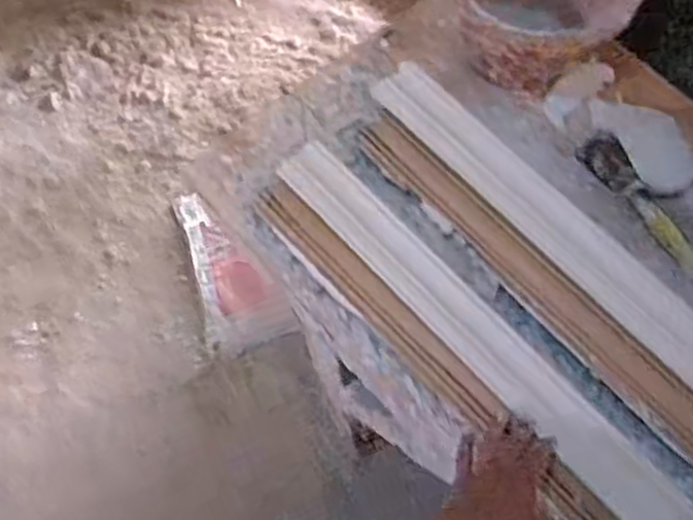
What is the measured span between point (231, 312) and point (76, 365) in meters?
0.38

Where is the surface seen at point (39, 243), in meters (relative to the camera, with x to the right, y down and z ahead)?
(-0.769, -0.039, 1.890)

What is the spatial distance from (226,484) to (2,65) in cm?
141.6

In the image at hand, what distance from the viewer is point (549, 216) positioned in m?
0.87

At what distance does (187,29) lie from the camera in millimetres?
2220

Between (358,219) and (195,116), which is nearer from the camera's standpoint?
(358,219)

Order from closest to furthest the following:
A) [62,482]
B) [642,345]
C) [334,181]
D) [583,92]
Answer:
[642,345] → [334,181] → [583,92] → [62,482]

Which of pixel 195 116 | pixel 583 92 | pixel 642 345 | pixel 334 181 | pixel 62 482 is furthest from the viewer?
pixel 195 116

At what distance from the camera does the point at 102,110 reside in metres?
2.09

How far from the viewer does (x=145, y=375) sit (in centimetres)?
174.6

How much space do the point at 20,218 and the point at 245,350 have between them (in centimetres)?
65.7

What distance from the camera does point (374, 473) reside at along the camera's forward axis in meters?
1.57

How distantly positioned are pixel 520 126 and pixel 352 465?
90.7cm

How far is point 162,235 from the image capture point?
1.97 meters

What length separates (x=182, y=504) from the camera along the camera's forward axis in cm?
165.6

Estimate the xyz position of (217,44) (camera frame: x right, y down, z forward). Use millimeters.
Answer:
(-370, -620, 2181)

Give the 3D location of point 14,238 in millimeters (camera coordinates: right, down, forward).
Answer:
(-830, -52, 1892)

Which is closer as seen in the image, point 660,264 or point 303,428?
point 660,264

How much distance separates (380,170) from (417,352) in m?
0.25

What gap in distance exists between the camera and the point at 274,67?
7.066 feet

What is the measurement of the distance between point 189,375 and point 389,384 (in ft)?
3.27

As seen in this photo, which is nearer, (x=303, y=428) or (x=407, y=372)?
(x=407, y=372)

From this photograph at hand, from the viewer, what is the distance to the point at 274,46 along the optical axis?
7.215ft
